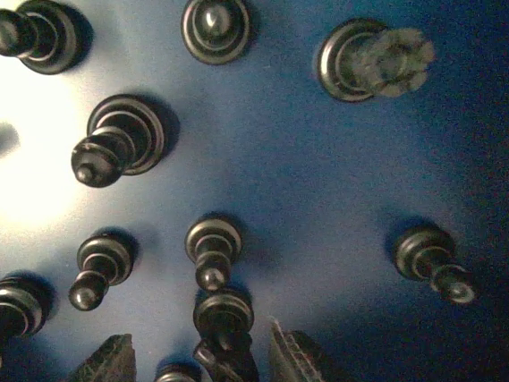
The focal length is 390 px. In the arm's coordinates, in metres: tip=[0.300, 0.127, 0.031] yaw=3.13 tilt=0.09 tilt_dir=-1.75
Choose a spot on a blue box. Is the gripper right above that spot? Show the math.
Blue box: at (322, 179)
Spot straight below the gripper: (209, 354)
Gap right in the picture ≈ 0.030 m
Gap up in the picture ≈ 0.039 m
Picture right, in the arm's axes = (cos(yaw), sin(yaw)) = (cos(3.13), sin(3.13)) = (-1.000, 0.012)
Picture up, in the arm's axes = (-sin(yaw), cos(yaw)) = (-0.012, -1.000)
Move = gap right × picture right + gap up × picture up = 0.030 × (-1.000, 0.012) + 0.039 × (-0.012, -1.000) = (-0.030, -0.039) m
Goal = tip + move = (0.300, 0.127) + (-0.030, -0.039) = (0.270, 0.088) m
Length of the move = √((-0.030)² + (-0.039)²) = 0.049 m
Lined up (within 0.02 m)? 0.049 ≥ 0.02, so no
